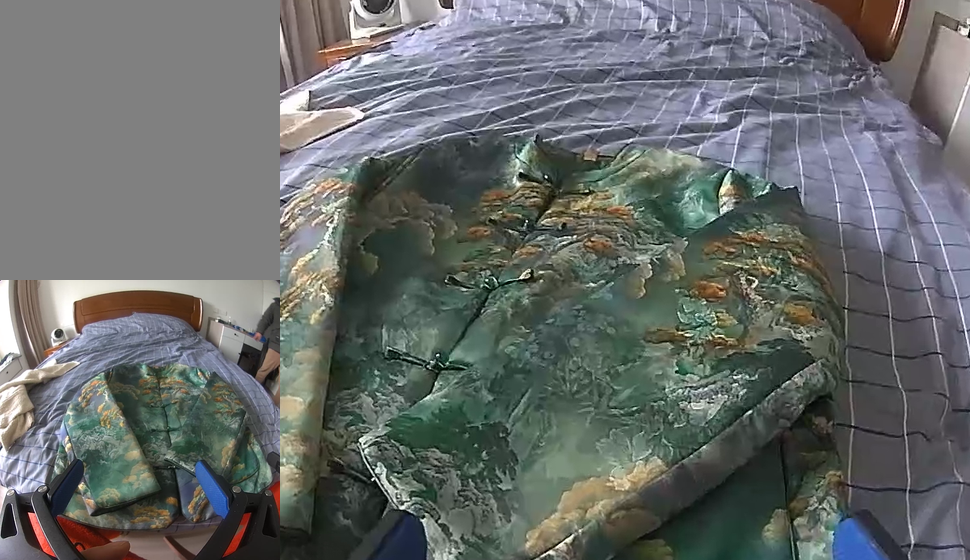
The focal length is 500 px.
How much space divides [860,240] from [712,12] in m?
1.117

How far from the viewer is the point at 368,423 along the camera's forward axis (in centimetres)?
27.8

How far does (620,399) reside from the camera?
0.922 feet

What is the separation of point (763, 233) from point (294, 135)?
72.3 cm

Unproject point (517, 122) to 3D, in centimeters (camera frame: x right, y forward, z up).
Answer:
(-16.0, 71.8, 24.3)

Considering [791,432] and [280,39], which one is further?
[280,39]

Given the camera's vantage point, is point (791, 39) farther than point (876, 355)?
Yes

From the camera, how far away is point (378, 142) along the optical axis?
0.643m

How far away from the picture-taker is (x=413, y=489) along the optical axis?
22.3cm

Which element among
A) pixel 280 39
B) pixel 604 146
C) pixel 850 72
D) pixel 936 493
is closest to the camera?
pixel 936 493

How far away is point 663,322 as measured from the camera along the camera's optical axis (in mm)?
333

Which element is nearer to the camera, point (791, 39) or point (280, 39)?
point (791, 39)

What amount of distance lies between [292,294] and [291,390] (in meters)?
0.109

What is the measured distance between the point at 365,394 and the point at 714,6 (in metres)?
1.467

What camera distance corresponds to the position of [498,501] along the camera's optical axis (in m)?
0.229

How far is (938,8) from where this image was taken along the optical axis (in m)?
1.467

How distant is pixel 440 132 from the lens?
67.3 centimetres

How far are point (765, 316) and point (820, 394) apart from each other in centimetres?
6.7

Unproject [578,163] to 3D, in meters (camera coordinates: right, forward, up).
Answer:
(-0.056, 0.591, 0.143)

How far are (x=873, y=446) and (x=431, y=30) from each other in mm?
1620

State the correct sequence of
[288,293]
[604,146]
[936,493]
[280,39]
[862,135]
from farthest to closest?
[280,39], [862,135], [604,146], [288,293], [936,493]

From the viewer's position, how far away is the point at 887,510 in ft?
0.903

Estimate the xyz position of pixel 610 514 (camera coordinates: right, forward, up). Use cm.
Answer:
(-0.8, 22.2, -11.3)
